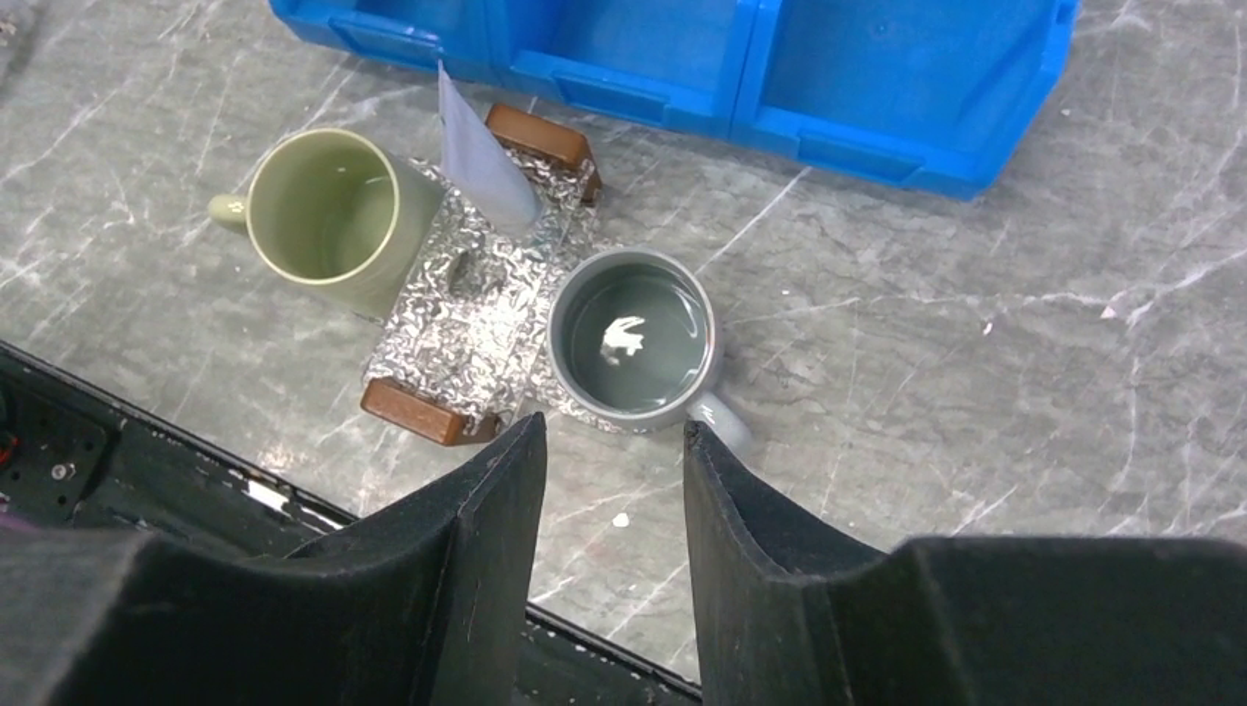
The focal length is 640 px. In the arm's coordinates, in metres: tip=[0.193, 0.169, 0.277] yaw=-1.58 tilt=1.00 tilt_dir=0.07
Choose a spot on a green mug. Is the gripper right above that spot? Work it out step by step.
Green mug: pixel (336, 209)
Spot straight below the gripper: (675, 429)
Error right in the picture ≈ -0.223 m
Error up in the picture ≈ 0.144 m
Picture right, in the arm's axes = (cos(yaw), sin(yaw)) = (cos(-1.58), sin(-1.58)) = (-0.009, -1.000)
Picture up, in the arm's axes = (-sin(yaw), cos(yaw)) = (1.000, -0.009)
Move = error right × picture right + error up × picture up = -0.223 × (-0.009, -1.000) + 0.144 × (1.000, -0.009) = (0.146, 0.222) m
New position = tip + move = (0.193, 0.169) + (0.146, 0.222) = (0.339, 0.391) m
Distance to move = √(0.146² + 0.222²) = 0.266 m
Lined up (within 0.02 m)? 0.266 ≥ 0.02, so no
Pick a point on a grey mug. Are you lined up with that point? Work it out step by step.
Grey mug: pixel (634, 341)
Spot straight below the gripper: (675, 429)
Error right in the picture ≈ -0.027 m
Error up in the picture ≈ 0.057 m
Picture right, in the arm's axes = (cos(yaw), sin(yaw)) = (cos(-1.58), sin(-1.58)) = (-0.009, -1.000)
Picture up, in the arm's axes = (-sin(yaw), cos(yaw)) = (1.000, -0.009)
Move = error right × picture right + error up × picture up = -0.027 × (-0.009, -1.000) + 0.057 × (1.000, -0.009) = (0.057, 0.026) m
New position = tip + move = (0.193, 0.169) + (0.057, 0.026) = (0.250, 0.195) m
Distance to move = √(0.057² + 0.026²) = 0.063 m
Lined up (within 0.02 m)? 0.063 ≥ 0.02, so no
